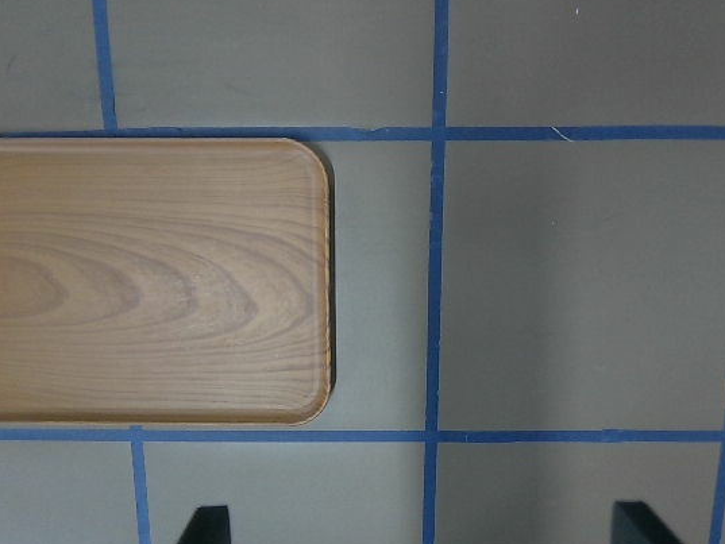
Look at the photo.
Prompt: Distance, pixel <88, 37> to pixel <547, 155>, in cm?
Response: 34.3 cm

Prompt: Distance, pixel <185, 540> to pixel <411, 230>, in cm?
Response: 36.7 cm

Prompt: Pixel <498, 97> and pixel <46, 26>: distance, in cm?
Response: 32.9 cm

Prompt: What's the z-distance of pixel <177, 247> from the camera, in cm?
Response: 48.1 cm

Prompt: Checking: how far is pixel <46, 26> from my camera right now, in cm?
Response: 45.6 cm

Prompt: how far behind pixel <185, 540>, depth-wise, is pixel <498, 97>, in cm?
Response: 33.1 cm

